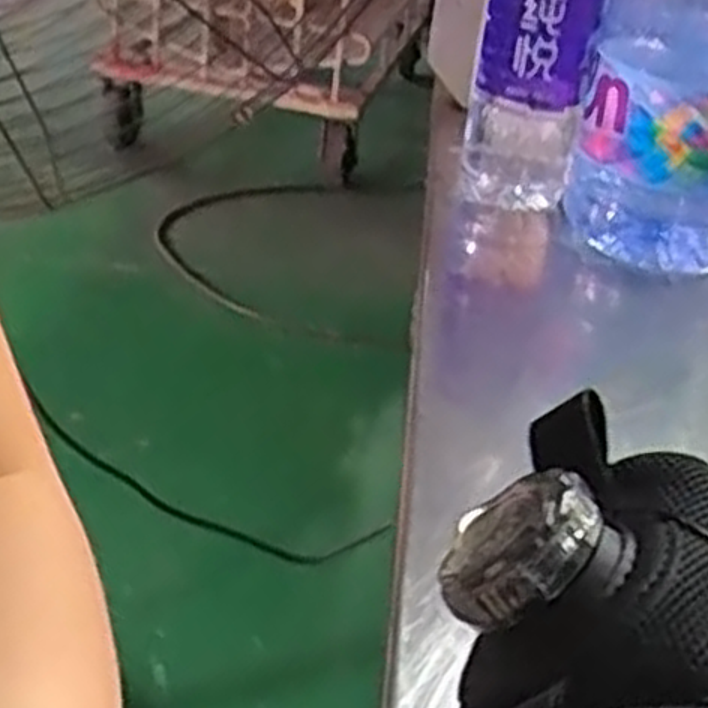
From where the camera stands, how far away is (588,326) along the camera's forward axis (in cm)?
59.6

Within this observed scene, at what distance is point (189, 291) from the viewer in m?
2.015

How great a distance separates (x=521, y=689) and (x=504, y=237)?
0.472 m

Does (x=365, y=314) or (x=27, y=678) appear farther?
(x=365, y=314)

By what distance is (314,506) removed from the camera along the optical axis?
171.0 centimetres

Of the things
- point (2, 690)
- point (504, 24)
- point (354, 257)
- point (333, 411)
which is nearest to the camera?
point (2, 690)

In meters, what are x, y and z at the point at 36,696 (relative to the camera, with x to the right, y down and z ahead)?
(-0.073, 0.079, 0.268)

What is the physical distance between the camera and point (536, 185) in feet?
1.993

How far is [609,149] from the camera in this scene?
0.543 m

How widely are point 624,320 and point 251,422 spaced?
131.7cm

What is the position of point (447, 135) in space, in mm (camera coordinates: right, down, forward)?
(62, -144, 723)

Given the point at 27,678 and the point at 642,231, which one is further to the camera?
the point at 642,231

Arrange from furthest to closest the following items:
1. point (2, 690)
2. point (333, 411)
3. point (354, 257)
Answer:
point (354, 257) > point (333, 411) > point (2, 690)

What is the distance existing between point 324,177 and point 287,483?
2.541 feet

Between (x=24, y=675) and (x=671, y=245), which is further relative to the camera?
(x=671, y=245)

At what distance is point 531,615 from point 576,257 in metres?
0.429

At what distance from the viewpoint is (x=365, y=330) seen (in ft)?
5.966

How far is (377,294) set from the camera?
6.153ft

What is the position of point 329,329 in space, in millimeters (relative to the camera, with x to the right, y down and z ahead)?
(-41, -42, 1856)

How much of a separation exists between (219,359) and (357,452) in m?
0.353

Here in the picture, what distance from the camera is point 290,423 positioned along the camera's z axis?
1.794 meters

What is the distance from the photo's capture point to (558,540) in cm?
16.8

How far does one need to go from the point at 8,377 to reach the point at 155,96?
217.3 cm
